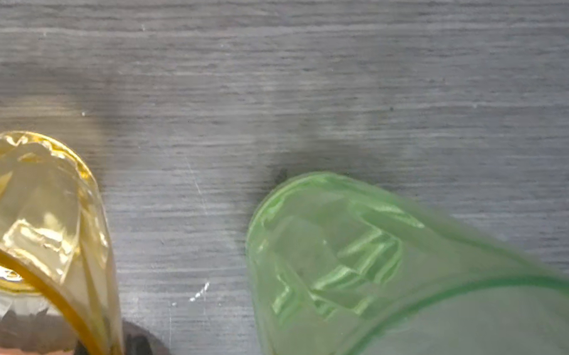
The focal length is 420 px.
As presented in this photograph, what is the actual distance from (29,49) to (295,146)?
11.5cm

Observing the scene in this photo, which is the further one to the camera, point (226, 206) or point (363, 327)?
point (226, 206)

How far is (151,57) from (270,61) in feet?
0.155

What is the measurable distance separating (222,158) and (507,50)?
119 millimetres

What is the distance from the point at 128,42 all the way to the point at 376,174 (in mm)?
116

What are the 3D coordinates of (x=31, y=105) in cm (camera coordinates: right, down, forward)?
(-9.8, -2.5, 14.5)

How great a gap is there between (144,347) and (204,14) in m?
0.115

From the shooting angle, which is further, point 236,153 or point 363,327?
point 236,153

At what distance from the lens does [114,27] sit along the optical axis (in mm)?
147

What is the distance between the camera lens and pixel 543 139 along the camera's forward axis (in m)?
0.221

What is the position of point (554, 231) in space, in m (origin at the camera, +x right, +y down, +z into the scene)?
(0.107, 0.018, 0.238)

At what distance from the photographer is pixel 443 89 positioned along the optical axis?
0.654 feet

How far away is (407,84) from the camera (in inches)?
7.62

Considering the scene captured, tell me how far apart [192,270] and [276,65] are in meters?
0.091

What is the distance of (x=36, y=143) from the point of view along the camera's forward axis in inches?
5.72

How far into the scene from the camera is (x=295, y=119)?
0.183 metres

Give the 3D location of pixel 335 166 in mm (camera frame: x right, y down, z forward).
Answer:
(18, -5, 196)

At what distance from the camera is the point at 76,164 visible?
15.6cm

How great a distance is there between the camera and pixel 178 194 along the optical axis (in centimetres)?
17.7

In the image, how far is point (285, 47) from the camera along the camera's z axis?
17.2 cm
